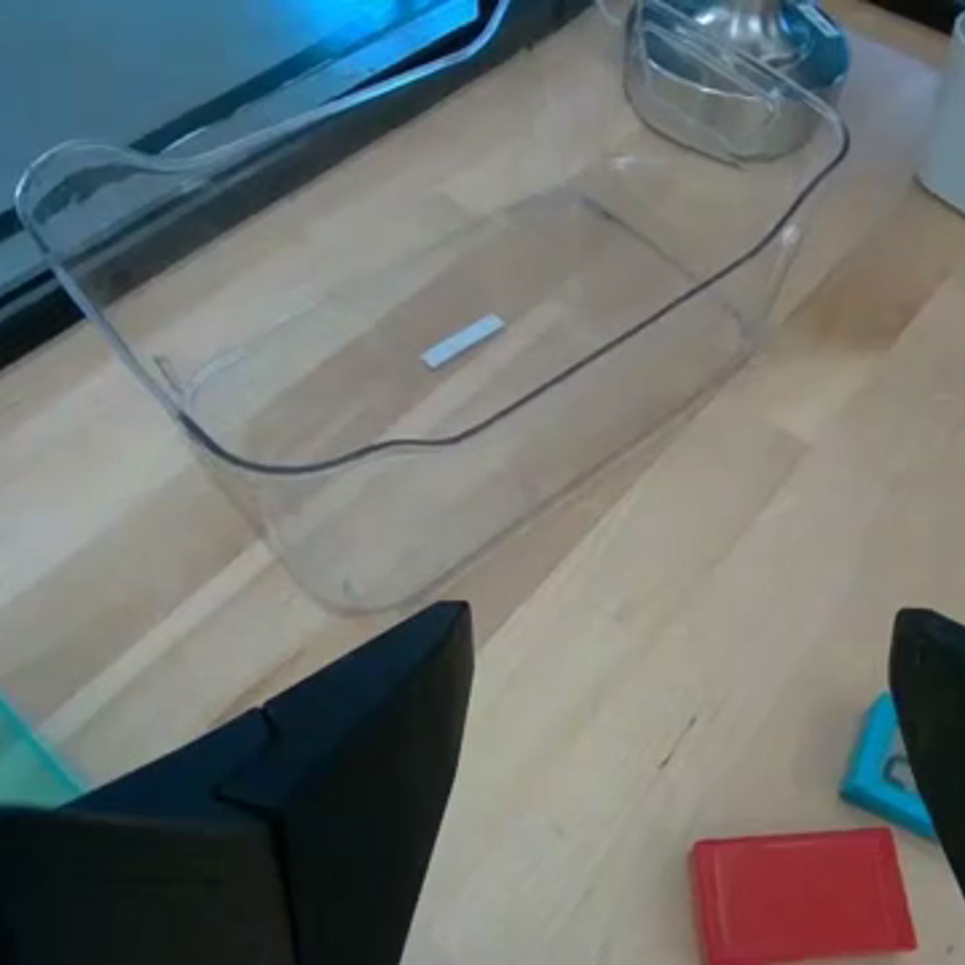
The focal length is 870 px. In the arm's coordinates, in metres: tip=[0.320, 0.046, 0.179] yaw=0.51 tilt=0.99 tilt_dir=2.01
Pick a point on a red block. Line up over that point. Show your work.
Red block: at (800, 893)
Where the gripper would land: (565, 923)
Offset right in the picture ≈ 0.068 m
Offset up in the picture ≈ 0.007 m
Picture right, in the arm's axes = (cos(yaw), sin(yaw)) = (cos(0.51), sin(0.51)) = (0.873, 0.488)
Picture up, in the arm's axes = (-sin(yaw), cos(yaw)) = (-0.488, 0.873)
Move = offset right × picture right + offset up × picture up = 0.068 × (0.873, 0.488) + 0.007 × (-0.488, 0.873) = (0.056, 0.039) m
New position = tip + move = (0.320, 0.046) + (0.056, 0.039) = (0.376, 0.085) m
Length of the move = √(0.056² + 0.039²) = 0.068 m
Already lined up (within 0.02 m)? 0.068 ≥ 0.02, so no
